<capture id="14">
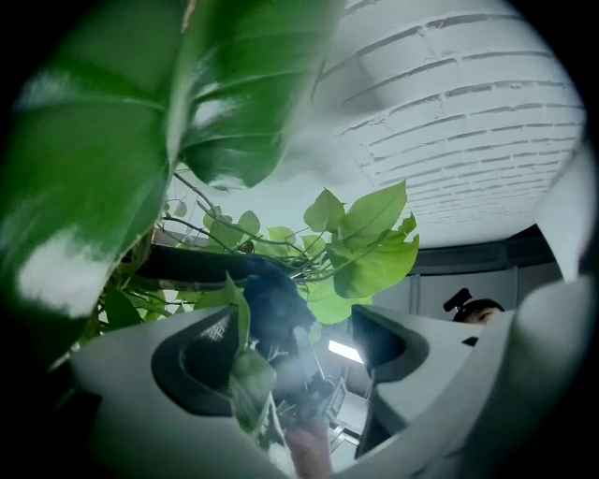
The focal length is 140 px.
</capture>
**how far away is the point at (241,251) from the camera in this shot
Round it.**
Roughly 37 centimeters

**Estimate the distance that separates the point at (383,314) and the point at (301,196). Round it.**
Roughly 59 centimeters

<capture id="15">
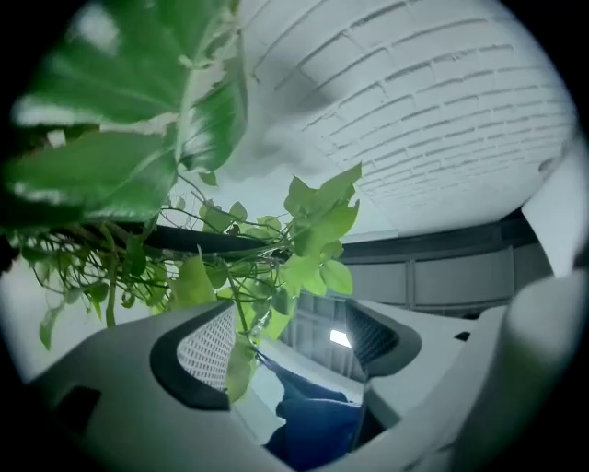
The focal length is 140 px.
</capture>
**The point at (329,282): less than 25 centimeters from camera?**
No

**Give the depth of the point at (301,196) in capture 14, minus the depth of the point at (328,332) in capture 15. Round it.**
-180 centimeters

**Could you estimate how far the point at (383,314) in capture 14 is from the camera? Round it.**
Roughly 5 centimeters

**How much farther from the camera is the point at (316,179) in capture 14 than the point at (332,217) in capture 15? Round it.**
20 centimeters

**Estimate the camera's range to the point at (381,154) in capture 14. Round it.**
Roughly 32 centimeters

